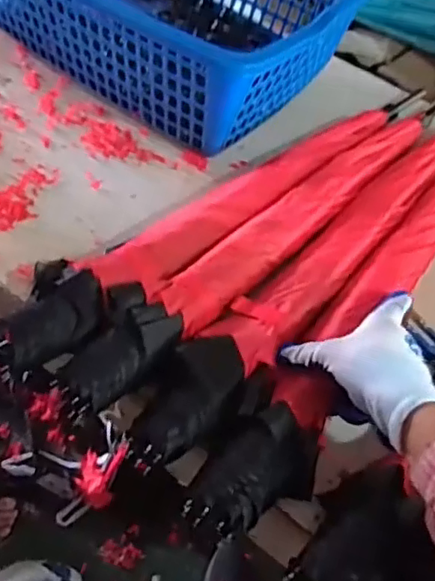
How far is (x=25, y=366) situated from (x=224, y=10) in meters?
0.642

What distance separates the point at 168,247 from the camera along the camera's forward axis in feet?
1.949

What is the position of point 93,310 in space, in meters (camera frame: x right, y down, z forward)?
(-0.112, 0.018, 0.527)

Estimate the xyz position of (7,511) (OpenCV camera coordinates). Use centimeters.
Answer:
(-40.1, 42.0, 108.8)

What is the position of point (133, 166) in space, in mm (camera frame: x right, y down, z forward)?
(-101, -148, 703)

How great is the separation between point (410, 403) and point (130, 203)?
0.378 metres

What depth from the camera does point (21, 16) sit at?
0.722 m

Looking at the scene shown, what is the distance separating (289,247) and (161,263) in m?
0.133

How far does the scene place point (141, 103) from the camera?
704mm

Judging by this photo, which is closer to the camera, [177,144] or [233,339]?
[233,339]

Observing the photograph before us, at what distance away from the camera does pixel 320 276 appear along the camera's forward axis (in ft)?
1.954

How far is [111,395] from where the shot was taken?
0.488m

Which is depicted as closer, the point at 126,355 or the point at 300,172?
the point at 126,355

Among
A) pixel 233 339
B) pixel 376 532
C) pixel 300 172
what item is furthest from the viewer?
pixel 300 172

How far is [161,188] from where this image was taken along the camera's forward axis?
0.692 m

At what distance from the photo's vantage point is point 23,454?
1169 millimetres

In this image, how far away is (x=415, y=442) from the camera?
0.423m

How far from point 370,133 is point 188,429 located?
1.485 ft

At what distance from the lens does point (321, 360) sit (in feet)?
1.616

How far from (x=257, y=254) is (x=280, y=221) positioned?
47 mm

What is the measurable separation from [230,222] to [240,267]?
0.066 meters

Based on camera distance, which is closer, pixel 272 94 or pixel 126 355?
pixel 126 355

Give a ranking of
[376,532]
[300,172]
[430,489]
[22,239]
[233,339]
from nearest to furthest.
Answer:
[430,489] → [376,532] → [233,339] → [22,239] → [300,172]
